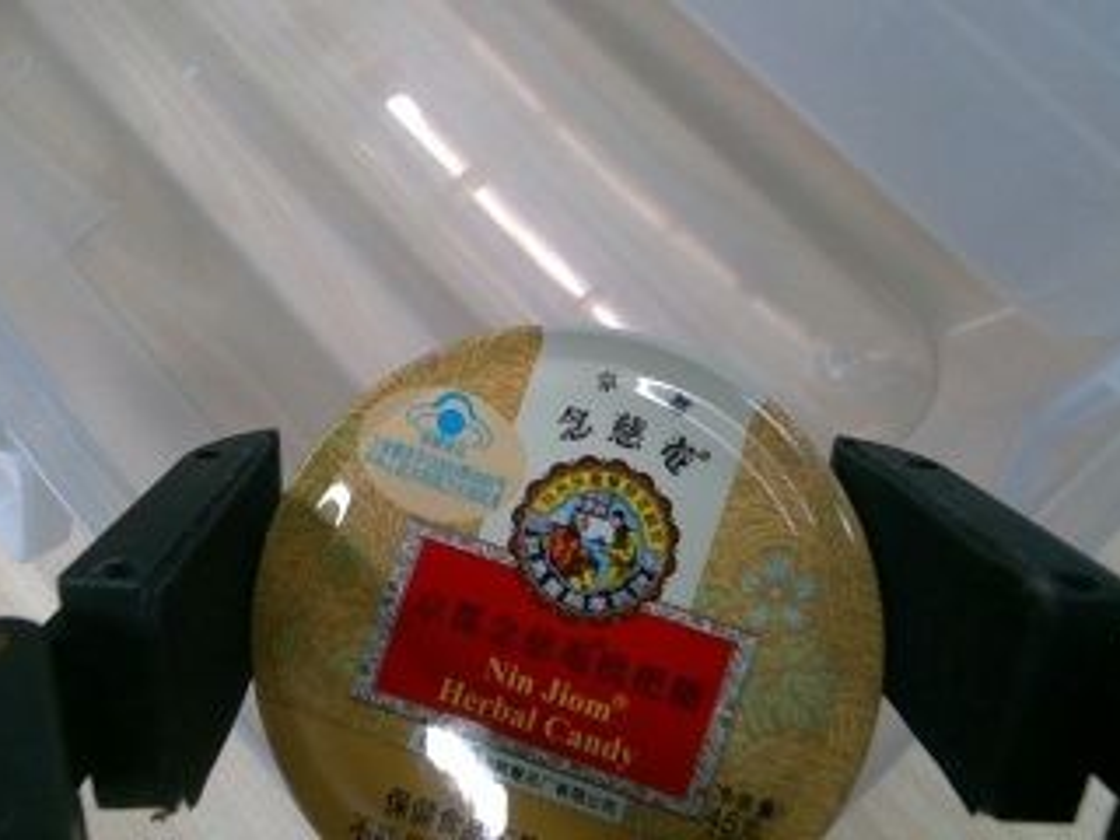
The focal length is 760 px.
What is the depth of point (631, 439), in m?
0.07
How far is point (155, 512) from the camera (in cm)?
7.4
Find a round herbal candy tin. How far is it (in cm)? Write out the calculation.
Pixel: (572, 621)
Edges: (260, 584), (873, 584)
Span in pixels = 873 − 260 = 613 px
Physical span ≈ 5.8 cm
Depth = focal length × physical span ÷ span in pixels = 760 × 5.8 ÷ 613 = 7.2 cm
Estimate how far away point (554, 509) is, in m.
0.07
